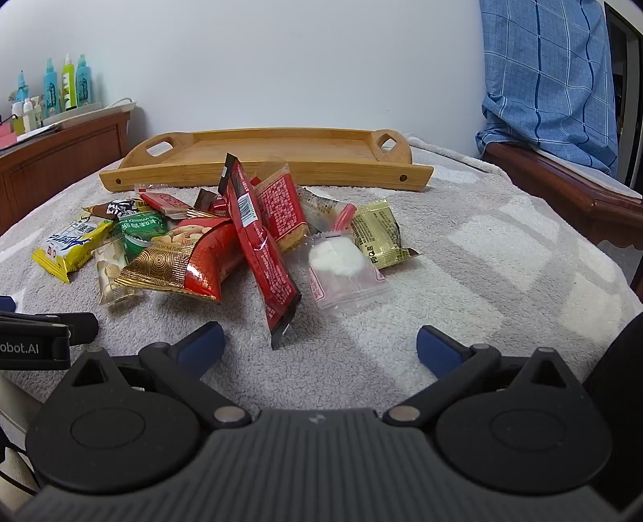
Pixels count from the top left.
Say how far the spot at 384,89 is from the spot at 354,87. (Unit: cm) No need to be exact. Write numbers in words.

eight centimetres

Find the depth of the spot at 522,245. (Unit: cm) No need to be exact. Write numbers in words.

twenty-three centimetres

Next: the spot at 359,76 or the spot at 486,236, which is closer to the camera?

the spot at 486,236

